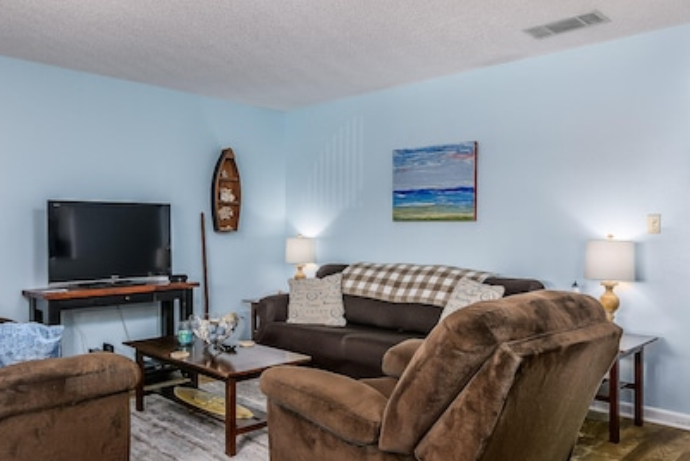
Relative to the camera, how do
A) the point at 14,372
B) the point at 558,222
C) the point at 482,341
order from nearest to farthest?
the point at 482,341 < the point at 14,372 < the point at 558,222

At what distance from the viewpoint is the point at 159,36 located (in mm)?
3845

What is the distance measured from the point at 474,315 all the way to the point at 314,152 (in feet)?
14.3

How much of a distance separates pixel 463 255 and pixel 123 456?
9.86ft

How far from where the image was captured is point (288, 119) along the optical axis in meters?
6.15

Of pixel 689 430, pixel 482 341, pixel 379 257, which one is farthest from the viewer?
pixel 379 257

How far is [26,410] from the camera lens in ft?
6.79

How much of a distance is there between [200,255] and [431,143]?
2.26m

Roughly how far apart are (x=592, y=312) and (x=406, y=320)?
2.48 m

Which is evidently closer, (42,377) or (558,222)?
(42,377)

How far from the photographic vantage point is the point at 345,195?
18.3ft

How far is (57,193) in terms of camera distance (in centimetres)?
460

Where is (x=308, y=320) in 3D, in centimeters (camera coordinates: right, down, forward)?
(-28, 71, 467)

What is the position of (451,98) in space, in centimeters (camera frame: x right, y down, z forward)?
(83, -102, 474)

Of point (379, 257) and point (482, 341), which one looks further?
point (379, 257)

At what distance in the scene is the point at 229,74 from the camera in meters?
4.74

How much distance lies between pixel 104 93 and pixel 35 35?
3.39ft

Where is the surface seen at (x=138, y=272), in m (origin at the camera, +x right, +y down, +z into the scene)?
(-1.62, 0.34, 4.77)

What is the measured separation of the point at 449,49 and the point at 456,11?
2.24ft

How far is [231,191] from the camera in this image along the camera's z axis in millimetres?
5594

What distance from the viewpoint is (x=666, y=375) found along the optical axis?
358cm

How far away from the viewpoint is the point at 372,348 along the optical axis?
3971 mm
